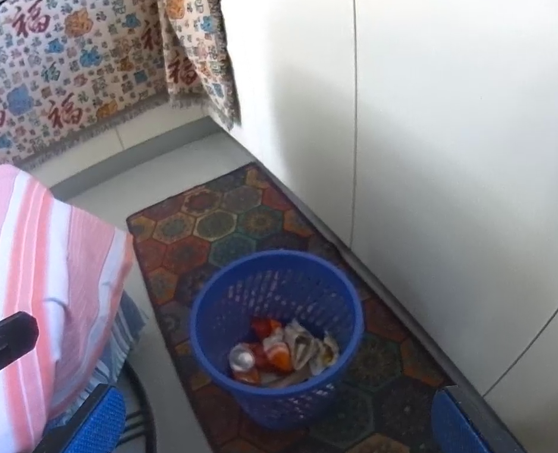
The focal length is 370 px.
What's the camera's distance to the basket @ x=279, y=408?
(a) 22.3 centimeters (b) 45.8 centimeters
(b)
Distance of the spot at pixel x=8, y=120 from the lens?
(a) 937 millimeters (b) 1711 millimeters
(a)
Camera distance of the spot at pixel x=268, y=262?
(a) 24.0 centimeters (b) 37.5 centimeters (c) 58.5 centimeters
(c)
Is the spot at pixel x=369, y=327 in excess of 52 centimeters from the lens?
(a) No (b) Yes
(b)
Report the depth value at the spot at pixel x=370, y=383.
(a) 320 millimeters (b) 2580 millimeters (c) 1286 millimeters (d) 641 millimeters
(d)
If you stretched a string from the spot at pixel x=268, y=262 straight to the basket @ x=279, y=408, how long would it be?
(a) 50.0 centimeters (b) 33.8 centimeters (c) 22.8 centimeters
(c)
